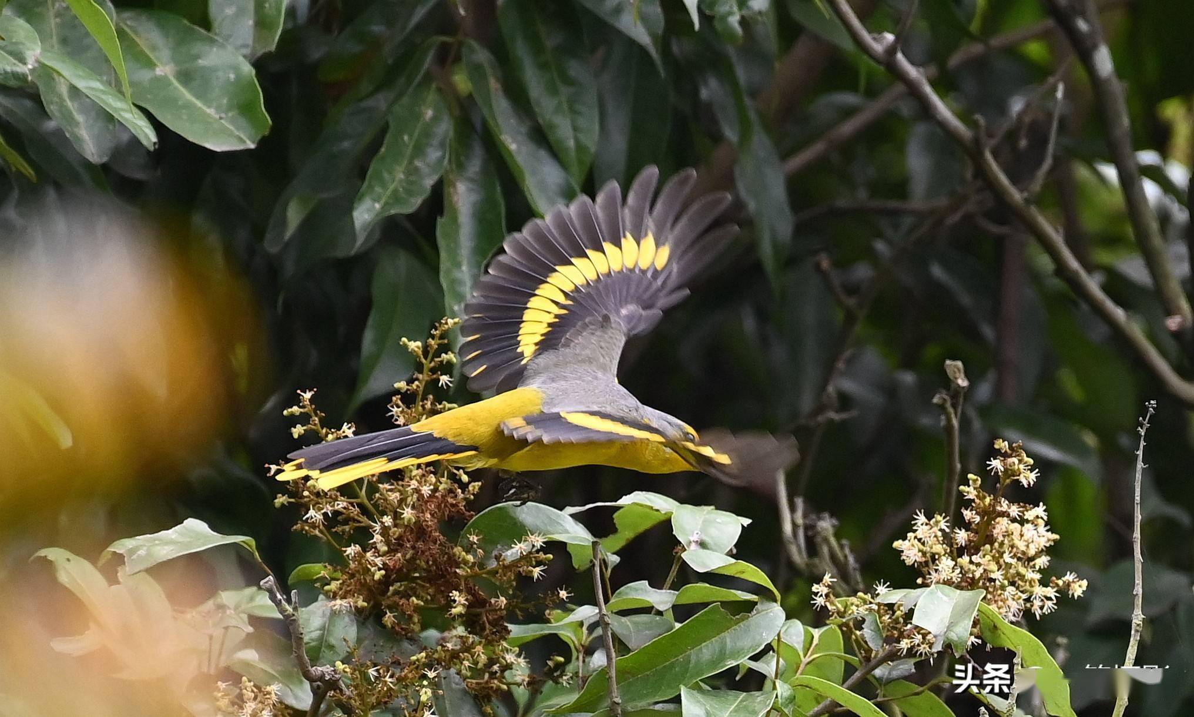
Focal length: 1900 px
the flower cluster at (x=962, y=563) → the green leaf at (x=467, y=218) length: 322 millimetres.
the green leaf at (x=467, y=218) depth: 887 millimetres.
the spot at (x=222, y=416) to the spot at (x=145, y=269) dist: 93 millimetres.
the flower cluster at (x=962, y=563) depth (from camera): 664 millimetres.
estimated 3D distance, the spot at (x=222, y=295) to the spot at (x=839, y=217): 479 millimetres.
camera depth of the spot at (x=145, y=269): 903 millimetres.
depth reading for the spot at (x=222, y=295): 956 millimetres.
